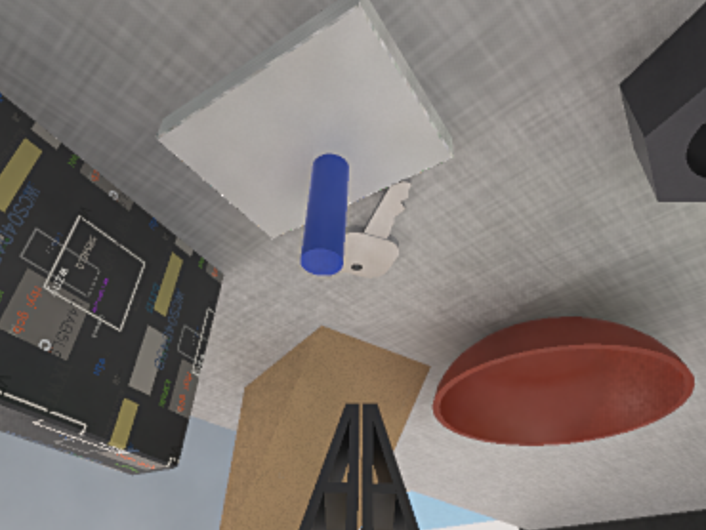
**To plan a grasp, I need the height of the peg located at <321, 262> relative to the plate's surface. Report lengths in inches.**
roughly 1.3 in

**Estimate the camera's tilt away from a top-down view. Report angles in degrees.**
roughly 52 deg

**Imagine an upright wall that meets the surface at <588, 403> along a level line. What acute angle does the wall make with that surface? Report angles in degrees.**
roughly 43 deg

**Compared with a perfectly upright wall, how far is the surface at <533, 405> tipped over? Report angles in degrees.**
roughly 47 deg

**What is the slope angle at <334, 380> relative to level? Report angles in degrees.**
roughly 48 deg

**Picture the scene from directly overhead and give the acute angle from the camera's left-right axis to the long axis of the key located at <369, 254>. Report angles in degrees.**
roughly 70 deg

